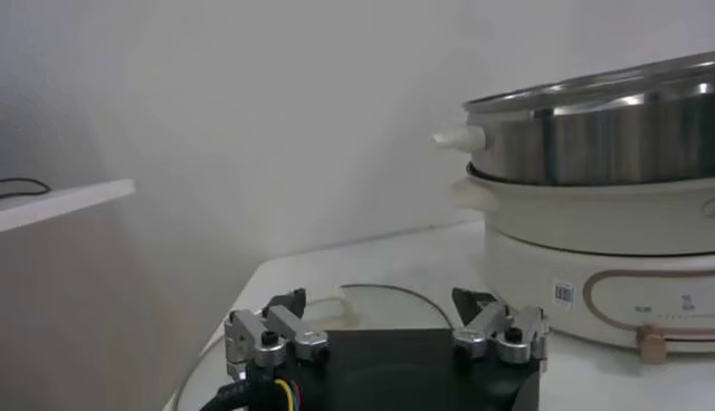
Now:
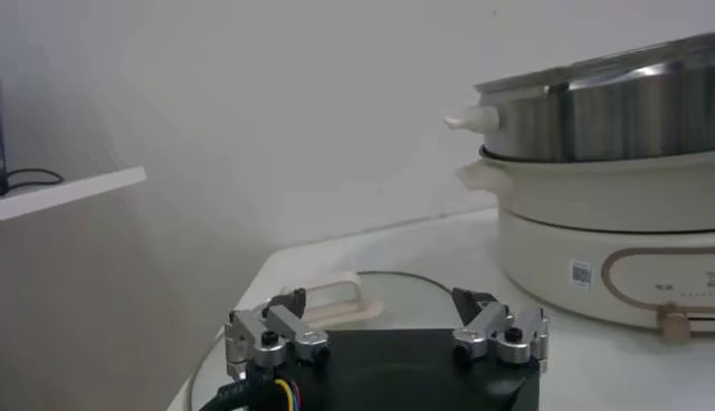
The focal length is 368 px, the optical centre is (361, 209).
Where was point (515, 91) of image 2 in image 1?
[501, 113]
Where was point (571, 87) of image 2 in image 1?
[555, 113]
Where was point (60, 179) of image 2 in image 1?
[47, 189]
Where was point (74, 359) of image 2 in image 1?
[56, 367]
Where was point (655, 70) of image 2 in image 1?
[634, 100]
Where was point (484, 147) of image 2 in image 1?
[471, 165]
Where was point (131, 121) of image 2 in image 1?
[120, 128]
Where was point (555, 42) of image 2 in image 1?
[544, 59]
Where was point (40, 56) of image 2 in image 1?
[28, 61]
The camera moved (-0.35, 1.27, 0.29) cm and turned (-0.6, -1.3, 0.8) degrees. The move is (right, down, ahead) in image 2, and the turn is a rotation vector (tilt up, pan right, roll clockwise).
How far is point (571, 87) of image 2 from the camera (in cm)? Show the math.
Same point in image 1: (555, 113)
Lens distortion: small
Corrected for the turn = (555, 113) rotated by (0.6, 1.3, -0.8) degrees = (565, 105)
Shift in y = 105 - 87 = 18 px
Pixels from centre = 105 - 209 = -104 px
Depth = (focal length * move down - pixels from centre * move ahead) / shift = (368 * 1.27 - (-104) * 0.29) / 18 = (467.36 - (-30.16)) / 18 = 497.52 / 18 = 27.6 cm
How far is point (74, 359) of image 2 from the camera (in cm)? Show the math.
Same point in image 1: (56, 367)
Lens distortion: small
Corrected for the turn = (56, 367) rotated by (0.6, 1.3, -0.8) degrees = (73, 364)
Shift in y = 364 - 359 = 5 px, too small to triangulate
Depth: about 80.1 cm
